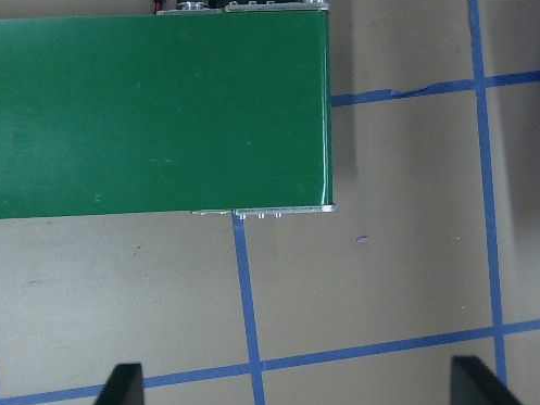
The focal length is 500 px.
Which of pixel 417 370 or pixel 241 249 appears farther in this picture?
pixel 417 370

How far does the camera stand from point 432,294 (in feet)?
1.612

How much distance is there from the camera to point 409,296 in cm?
49.0

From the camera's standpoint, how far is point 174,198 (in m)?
0.384

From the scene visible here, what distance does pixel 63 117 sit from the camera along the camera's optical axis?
37.2 centimetres

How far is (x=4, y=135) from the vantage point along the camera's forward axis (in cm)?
37.0

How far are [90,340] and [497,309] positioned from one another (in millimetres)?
390

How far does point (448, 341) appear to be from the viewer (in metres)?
0.499

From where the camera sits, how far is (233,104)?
1.250ft

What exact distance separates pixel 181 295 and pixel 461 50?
0.345 m

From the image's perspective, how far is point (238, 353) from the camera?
19.04 inches

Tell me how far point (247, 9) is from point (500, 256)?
0.333 meters

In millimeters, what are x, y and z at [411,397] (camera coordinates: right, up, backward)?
(138, -192, -504)

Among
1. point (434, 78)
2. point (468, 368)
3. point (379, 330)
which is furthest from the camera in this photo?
point (379, 330)

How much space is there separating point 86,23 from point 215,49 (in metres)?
0.097

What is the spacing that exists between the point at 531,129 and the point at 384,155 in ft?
0.471

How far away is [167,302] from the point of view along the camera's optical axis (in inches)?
18.55

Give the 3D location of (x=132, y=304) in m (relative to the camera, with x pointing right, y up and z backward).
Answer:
(-0.128, -0.095, -0.469)

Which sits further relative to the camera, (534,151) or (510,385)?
(510,385)

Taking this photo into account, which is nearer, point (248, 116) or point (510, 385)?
point (248, 116)

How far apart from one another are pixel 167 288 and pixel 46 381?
0.144m

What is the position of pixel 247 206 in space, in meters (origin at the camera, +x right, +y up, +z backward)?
(-0.018, -0.003, -0.390)

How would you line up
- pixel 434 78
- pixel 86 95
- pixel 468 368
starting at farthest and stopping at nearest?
1. pixel 434 78
2. pixel 86 95
3. pixel 468 368
